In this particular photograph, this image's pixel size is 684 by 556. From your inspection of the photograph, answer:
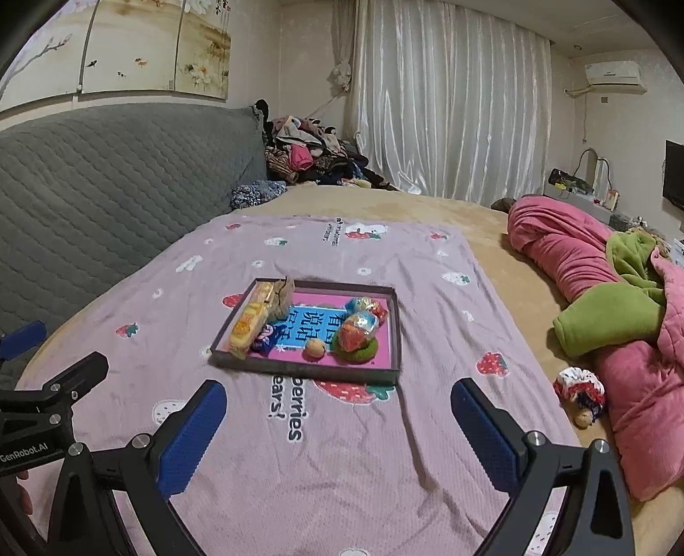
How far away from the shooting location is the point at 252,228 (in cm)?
90.0

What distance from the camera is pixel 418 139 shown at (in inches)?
90.01

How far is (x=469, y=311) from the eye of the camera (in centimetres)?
53.3

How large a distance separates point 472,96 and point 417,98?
58.8 centimetres

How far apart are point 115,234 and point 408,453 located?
91.9 cm

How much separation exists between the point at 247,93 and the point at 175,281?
1.89m

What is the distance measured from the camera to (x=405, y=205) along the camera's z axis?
1331mm

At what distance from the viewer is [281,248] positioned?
772mm

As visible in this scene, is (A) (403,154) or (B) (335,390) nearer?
(B) (335,390)

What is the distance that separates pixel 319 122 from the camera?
2.41m

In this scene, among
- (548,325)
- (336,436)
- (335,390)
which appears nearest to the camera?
(336,436)

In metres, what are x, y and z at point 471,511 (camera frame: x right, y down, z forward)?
(0.144, 0.249, 0.188)

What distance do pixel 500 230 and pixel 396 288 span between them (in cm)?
82.5

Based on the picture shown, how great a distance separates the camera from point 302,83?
2244mm

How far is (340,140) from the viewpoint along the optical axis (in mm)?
2284

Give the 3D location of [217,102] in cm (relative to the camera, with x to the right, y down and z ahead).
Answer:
(-80.4, -117.5, 138.4)

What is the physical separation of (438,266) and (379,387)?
16.78 inches

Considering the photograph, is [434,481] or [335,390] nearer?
[434,481]

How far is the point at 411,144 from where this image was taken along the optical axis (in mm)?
2310

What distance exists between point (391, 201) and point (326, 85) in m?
1.82

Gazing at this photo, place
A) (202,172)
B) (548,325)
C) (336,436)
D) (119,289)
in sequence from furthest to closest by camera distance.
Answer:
(202,172) → (119,289) → (548,325) → (336,436)

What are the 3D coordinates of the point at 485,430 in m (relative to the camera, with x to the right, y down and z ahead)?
(0.050, 0.052, 0.074)
